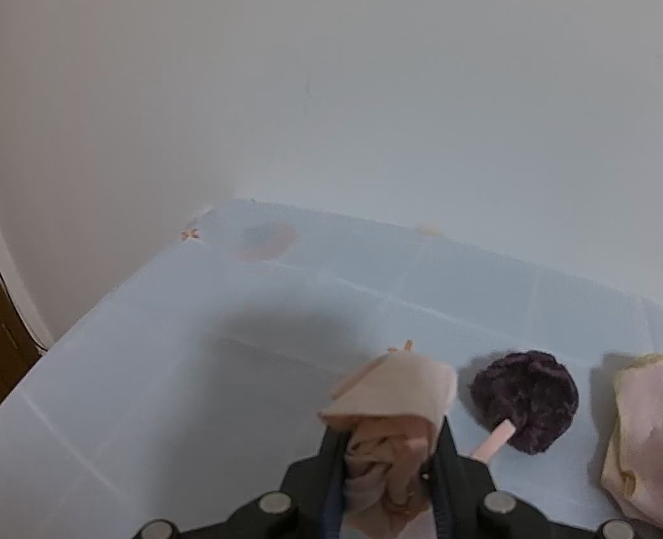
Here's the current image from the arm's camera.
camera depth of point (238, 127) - 32.6 cm
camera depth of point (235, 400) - 18.5 cm
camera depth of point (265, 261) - 28.8 cm
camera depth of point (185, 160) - 37.2 cm
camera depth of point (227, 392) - 18.9 cm
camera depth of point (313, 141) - 30.5 cm
